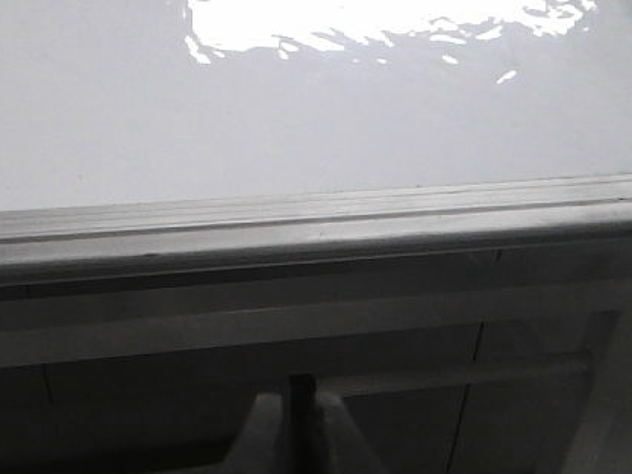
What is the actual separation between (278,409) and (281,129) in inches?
6.48

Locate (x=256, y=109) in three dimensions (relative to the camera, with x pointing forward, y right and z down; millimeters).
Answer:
(257, -20, -44)

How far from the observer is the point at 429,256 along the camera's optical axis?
25.9 centimetres

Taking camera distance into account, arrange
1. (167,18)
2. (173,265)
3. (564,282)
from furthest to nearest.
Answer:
1. (564,282)
2. (167,18)
3. (173,265)

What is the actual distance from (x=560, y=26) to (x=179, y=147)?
14.8 cm

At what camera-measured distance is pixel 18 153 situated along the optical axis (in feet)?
0.790

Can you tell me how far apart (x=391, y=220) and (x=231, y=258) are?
0.055 meters

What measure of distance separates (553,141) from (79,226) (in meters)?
0.167

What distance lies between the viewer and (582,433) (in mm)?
400

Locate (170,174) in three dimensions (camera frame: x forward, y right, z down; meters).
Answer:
(0.248, -0.049, -0.021)

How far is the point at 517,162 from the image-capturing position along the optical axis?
269 mm

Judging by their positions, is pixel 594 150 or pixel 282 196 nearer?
pixel 282 196

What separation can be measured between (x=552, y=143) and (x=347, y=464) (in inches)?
8.20

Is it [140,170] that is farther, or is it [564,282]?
[564,282]

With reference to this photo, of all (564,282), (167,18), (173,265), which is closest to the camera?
(173,265)

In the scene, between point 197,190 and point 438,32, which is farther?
point 438,32

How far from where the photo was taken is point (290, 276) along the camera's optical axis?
25.3cm

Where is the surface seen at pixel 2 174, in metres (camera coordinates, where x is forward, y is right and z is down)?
(0.239, -0.101, -0.020)

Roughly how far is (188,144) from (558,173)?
0.430 feet

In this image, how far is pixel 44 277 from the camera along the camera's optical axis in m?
0.229

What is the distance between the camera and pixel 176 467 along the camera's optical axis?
36.5 cm

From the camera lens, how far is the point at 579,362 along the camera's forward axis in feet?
1.172

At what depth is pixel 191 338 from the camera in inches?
10.74
